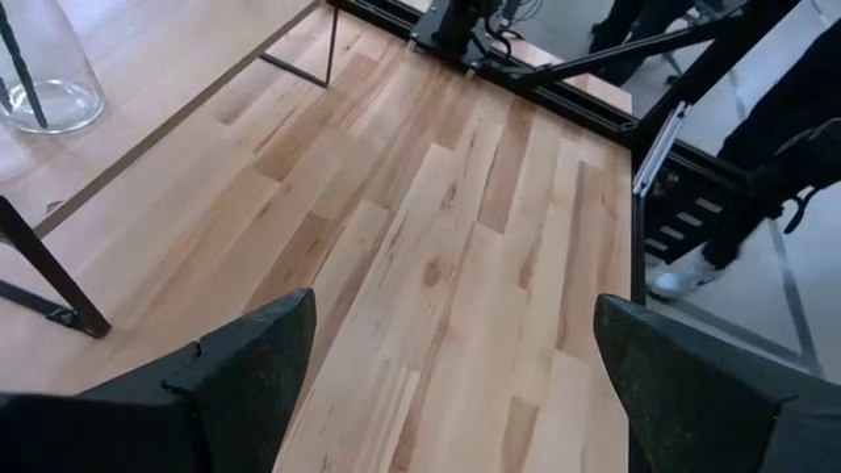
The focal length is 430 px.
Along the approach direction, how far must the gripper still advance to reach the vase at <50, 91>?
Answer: Around 0.176 m forward.
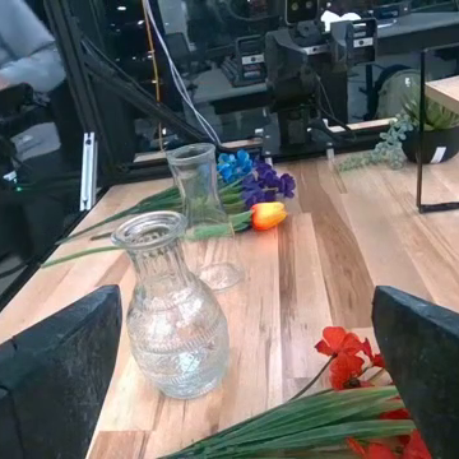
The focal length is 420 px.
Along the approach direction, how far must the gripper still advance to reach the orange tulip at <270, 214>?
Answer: Around 0.398 m forward.
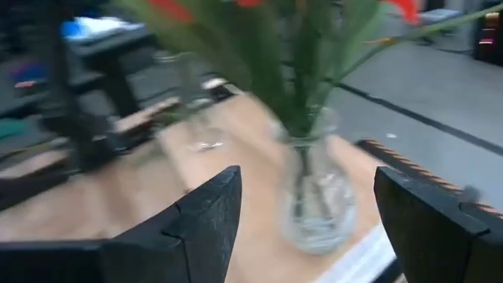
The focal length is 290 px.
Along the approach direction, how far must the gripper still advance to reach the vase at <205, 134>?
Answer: Around 0.305 m forward.
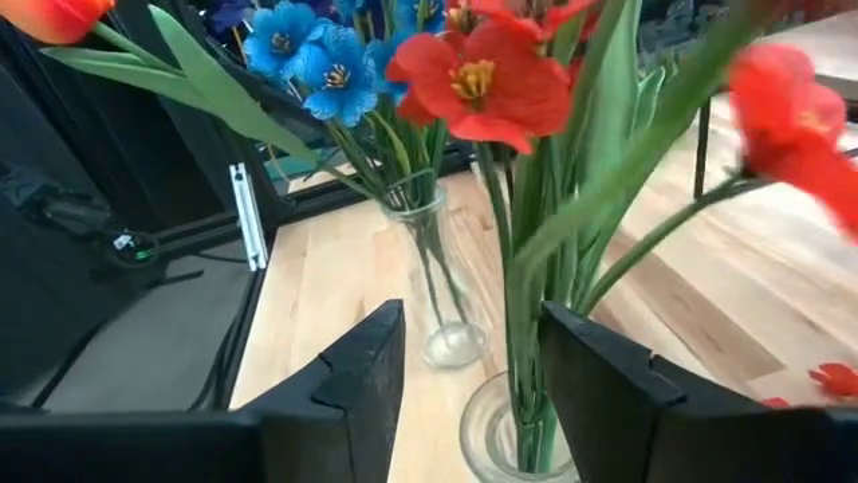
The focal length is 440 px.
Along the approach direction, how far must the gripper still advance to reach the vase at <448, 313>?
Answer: Around 0.216 m forward.
